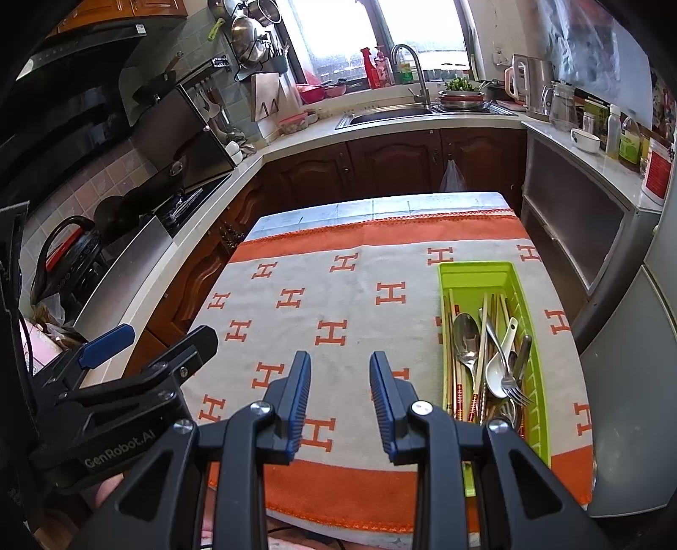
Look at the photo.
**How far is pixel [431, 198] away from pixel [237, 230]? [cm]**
60.8cm.

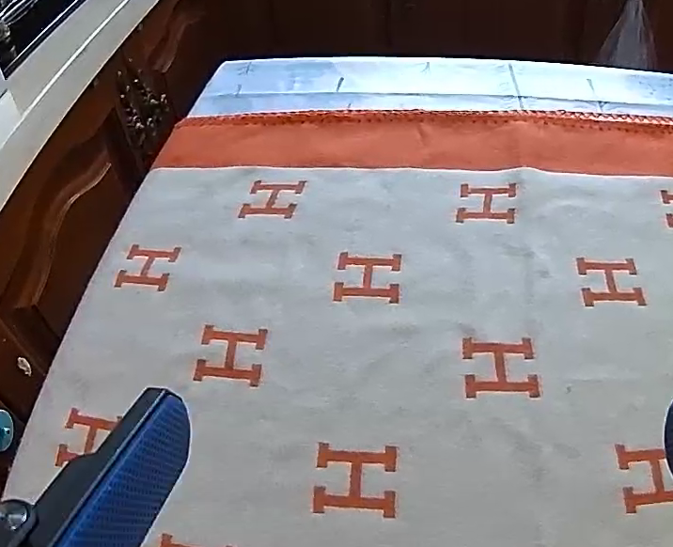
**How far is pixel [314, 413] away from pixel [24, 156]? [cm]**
33.2cm.

